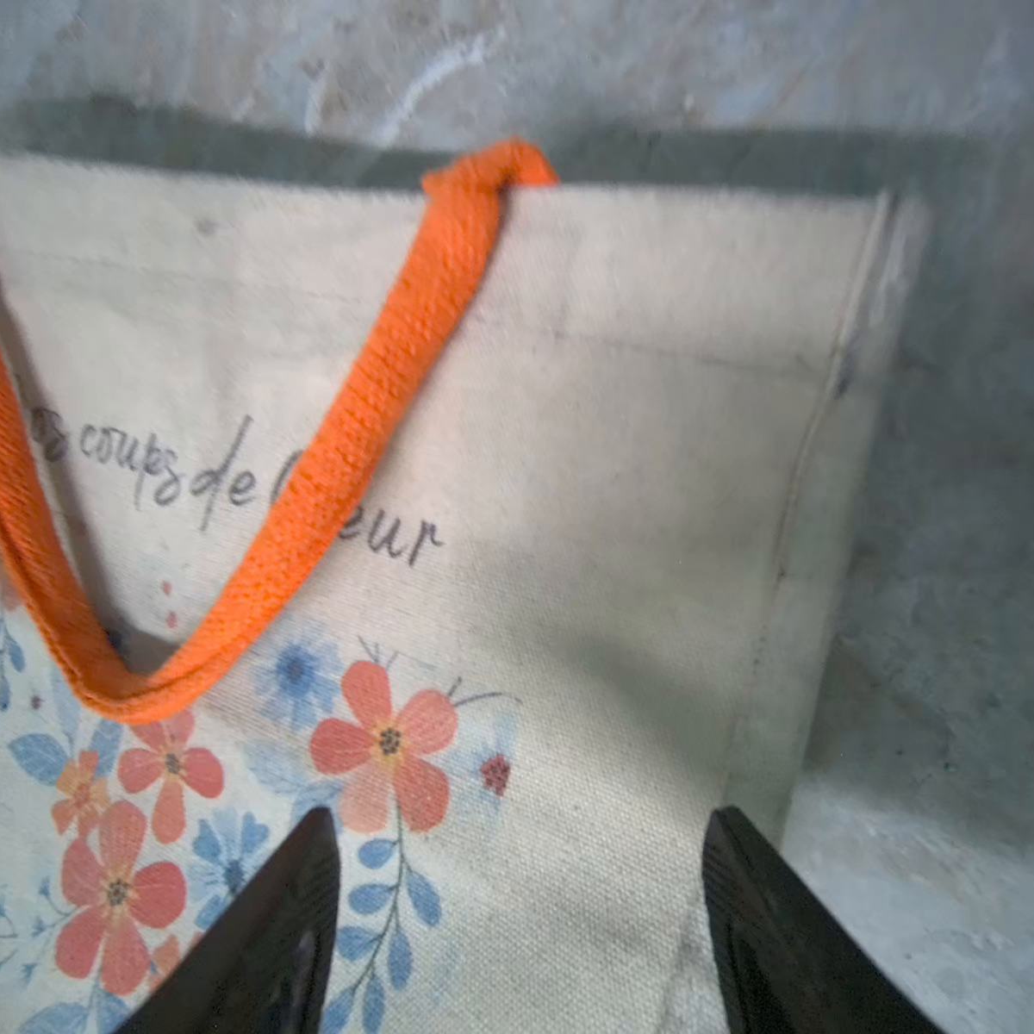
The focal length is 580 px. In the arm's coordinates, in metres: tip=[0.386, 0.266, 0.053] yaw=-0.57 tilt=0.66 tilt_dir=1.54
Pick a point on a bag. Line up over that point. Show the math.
Bag: pixel (544, 651)
Going straight down, the gripper lands at: (572, 775)
Error right in the picture: about -0.006 m
Error up in the picture: about 0.025 m
Picture right, in the arm's axes = (cos(yaw), sin(yaw)) = (cos(-0.57), sin(-0.57)) = (0.842, -0.540)
Picture up, in the arm's axes = (-sin(yaw), cos(yaw)) = (0.540, 0.842)
Move = error right * picture right + error up * picture up = -0.006 * (0.842, -0.540) + 0.025 * (0.540, 0.842) = (0.008, 0.024) m
Target = tip + move = (0.386, 0.266) + (0.008, 0.024) = (0.394, 0.290) m
Distance to move = sqrt(0.008^2 + 0.024^2) = 0.025 m
Lined up to begin with (within 0.02 m)? 0.025 >= 0.02, so no
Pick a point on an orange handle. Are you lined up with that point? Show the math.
Orange handle: pixel (435, 289)
Going straight down, the gripper lands at: (572, 775)
Error right in the picture: about -0.024 m
Error up in the picture: about 0.097 m
Picture right, in the arm's axes = (cos(yaw), sin(yaw)) = (cos(-0.57), sin(-0.57)) = (0.842, -0.540)
Picture up, in the arm's axes = (-sin(yaw), cos(yaw)) = (0.540, 0.842)
Move = error right * picture right + error up * picture up = -0.024 * (0.842, -0.540) + 0.097 * (0.540, 0.842) = (0.032, 0.095) m
Target = tip + move = (0.386, 0.266) + (0.032, 0.095) = (0.418, 0.361) m
Distance to move = sqrt(0.032^2 + 0.095^2) = 0.100 m
Lined up (within 0.02 m)? 0.100 >= 0.02, so no
